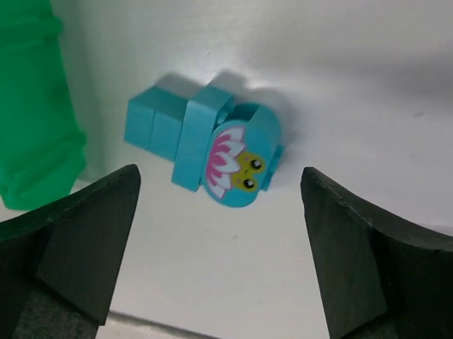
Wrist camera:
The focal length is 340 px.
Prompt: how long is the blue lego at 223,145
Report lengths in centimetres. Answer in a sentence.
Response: The length of the blue lego at 223,145 is about 10.3 cm.

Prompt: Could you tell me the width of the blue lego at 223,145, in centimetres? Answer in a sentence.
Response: The span of the blue lego at 223,145 from edge to edge is 7.0 cm.

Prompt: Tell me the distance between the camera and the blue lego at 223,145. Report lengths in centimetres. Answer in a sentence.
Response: The range from the camera to the blue lego at 223,145 is 19.3 cm.

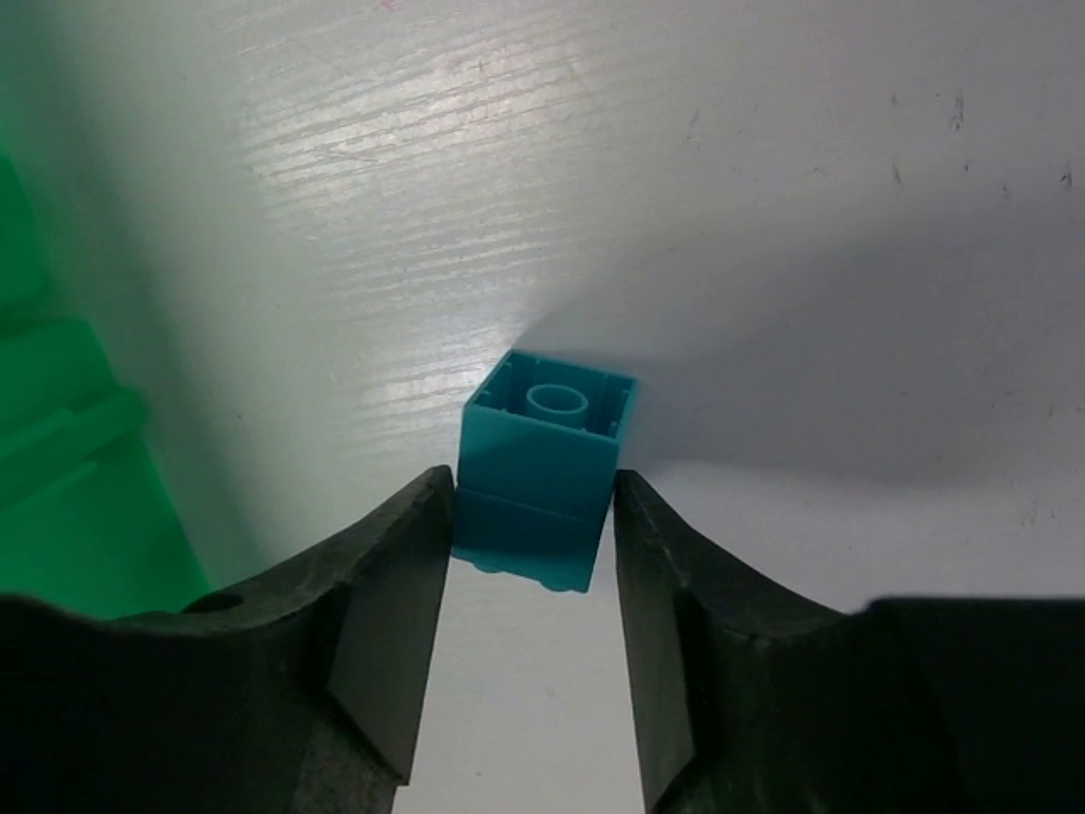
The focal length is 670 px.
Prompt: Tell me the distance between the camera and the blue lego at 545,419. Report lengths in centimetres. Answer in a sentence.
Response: The range from the camera to the blue lego at 545,419 is 13.4 cm.

